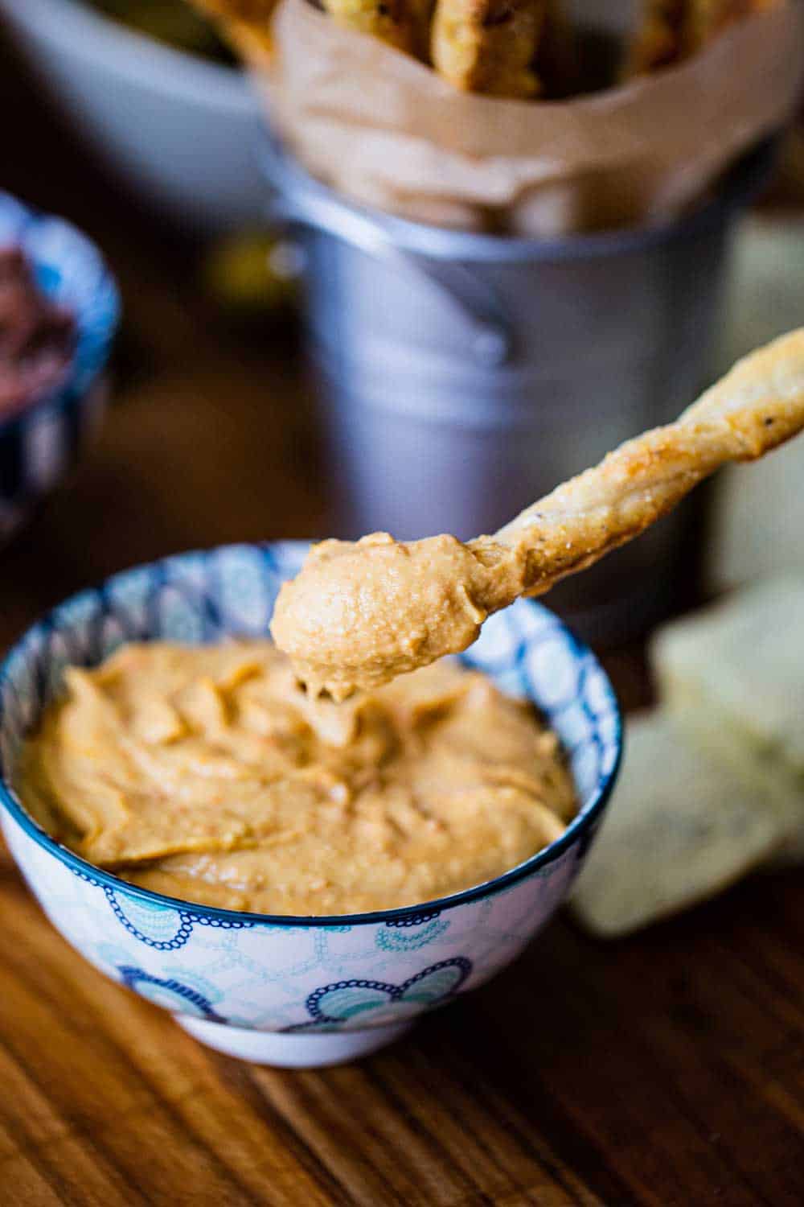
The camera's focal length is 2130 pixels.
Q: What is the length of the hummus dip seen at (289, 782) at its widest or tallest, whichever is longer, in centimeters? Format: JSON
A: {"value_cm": 10.6}
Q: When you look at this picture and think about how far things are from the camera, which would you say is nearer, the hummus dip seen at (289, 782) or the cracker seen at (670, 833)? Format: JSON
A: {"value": "hummus dip"}
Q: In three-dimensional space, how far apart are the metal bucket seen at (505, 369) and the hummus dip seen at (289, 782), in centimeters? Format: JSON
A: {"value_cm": 14.8}
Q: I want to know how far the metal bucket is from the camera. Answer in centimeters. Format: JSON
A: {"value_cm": 51.4}
